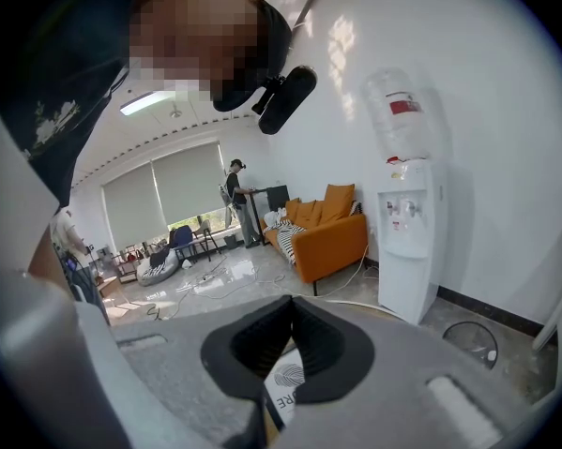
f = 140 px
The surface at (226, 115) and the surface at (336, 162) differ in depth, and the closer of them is the surface at (336, 162).
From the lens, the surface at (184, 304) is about 4 feet away.
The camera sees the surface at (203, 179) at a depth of 10 feet.
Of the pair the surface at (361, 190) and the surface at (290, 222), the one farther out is the surface at (290, 222).
